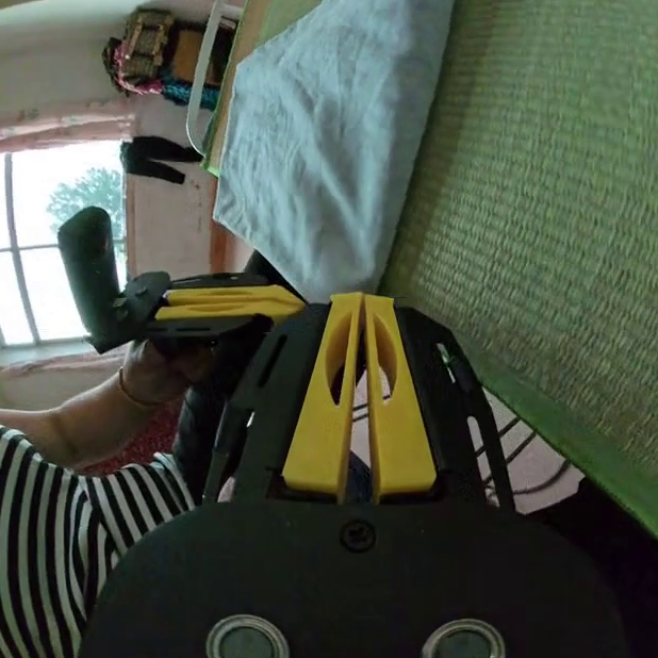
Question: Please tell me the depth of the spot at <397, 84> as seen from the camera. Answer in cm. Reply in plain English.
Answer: Seen from the camera, the spot at <397, 84> lies at a depth of 19.1cm.

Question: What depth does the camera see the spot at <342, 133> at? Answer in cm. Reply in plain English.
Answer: The spot at <342, 133> lies at roughly 25.7cm from the camera.

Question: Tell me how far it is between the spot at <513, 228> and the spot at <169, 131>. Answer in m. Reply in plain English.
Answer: The distance separating the spot at <513, 228> and the spot at <169, 131> is roughly 3.715m.

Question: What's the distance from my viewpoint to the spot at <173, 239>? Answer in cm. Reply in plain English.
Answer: The camera is separated from the spot at <173, 239> by 330.6cm.

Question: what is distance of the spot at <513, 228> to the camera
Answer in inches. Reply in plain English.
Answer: The spot at <513, 228> is at a depth of 6.5in.

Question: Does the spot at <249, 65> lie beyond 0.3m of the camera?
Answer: Yep

